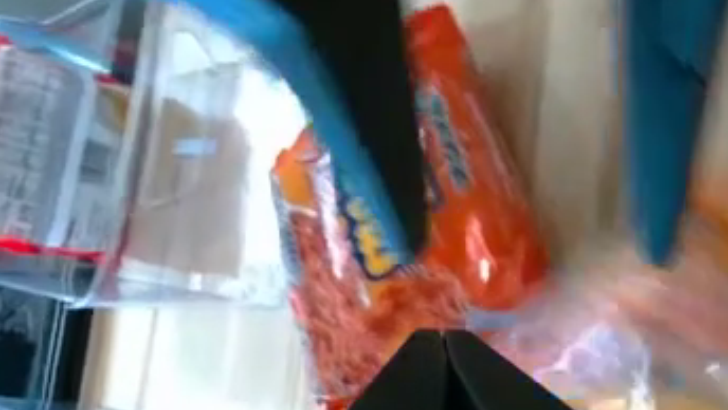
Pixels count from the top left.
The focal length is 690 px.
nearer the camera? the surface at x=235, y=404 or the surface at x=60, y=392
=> The surface at x=235, y=404.
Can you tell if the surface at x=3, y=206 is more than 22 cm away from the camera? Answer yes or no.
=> Yes.
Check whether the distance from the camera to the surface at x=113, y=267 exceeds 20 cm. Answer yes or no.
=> Yes.
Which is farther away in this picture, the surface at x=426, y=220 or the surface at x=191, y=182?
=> The surface at x=191, y=182.
